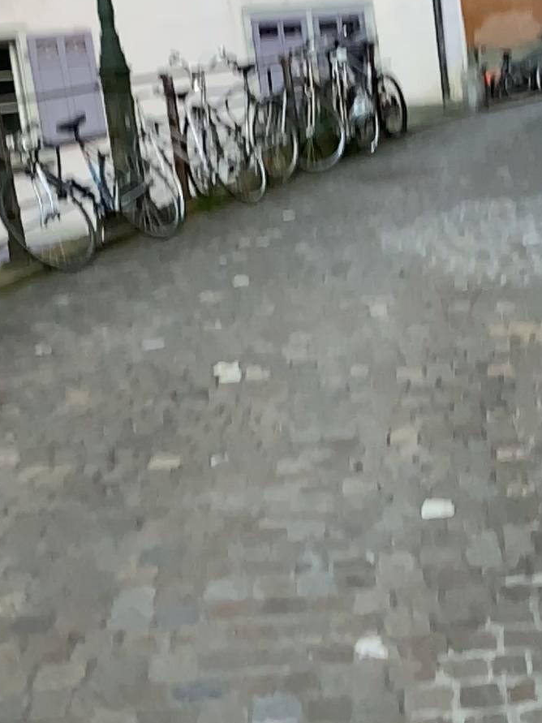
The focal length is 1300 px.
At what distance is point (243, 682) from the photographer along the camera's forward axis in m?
2.61

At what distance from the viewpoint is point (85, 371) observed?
497cm

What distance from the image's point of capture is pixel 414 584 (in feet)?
9.67

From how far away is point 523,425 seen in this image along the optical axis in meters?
3.89

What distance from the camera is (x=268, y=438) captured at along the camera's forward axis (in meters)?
4.04

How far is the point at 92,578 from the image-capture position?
10.3ft

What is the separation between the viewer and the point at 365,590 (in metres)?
2.94
